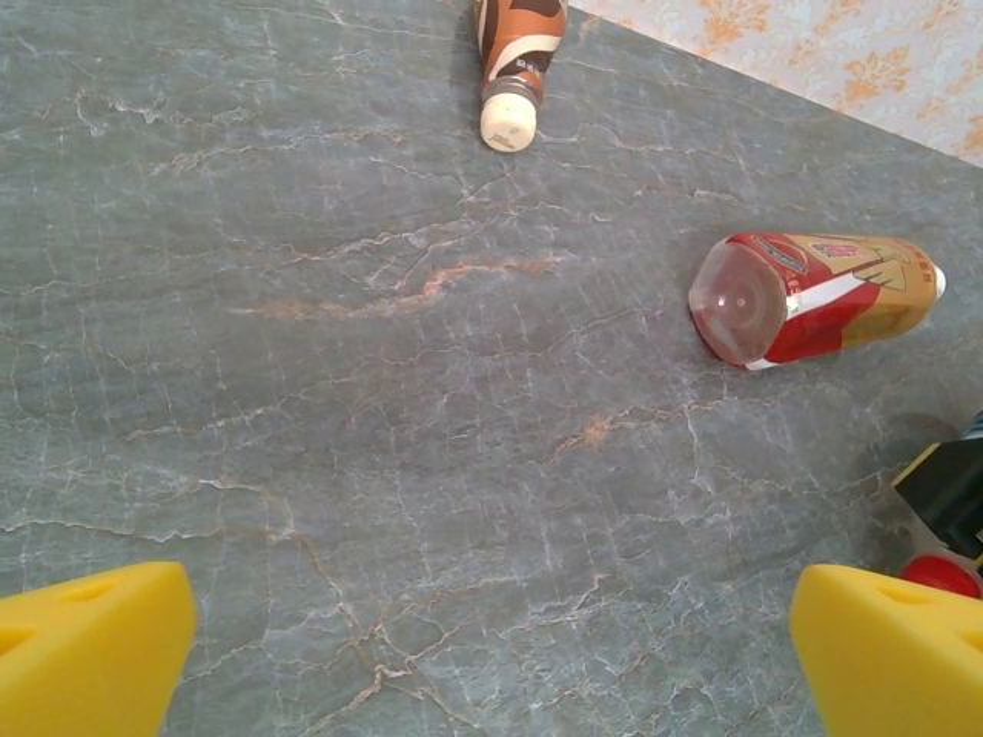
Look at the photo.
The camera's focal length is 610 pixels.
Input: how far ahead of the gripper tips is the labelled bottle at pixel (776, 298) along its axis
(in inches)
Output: That'd be 9.0 inches.
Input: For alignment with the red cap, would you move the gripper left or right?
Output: Easy: right.
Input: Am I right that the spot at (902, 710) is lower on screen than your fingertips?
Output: Yes.
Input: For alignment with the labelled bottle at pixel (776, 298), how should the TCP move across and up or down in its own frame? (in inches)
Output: The in-plane displacement from the gripper axis to the labelled bottle at pixel (776, 298) amounts to 5.7 inches right and 1.2 inches down.
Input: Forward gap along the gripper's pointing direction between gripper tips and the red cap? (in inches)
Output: 7.0 inches from the fingertips.
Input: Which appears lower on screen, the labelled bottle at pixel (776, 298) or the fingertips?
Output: The fingertips are lower in the camera image.
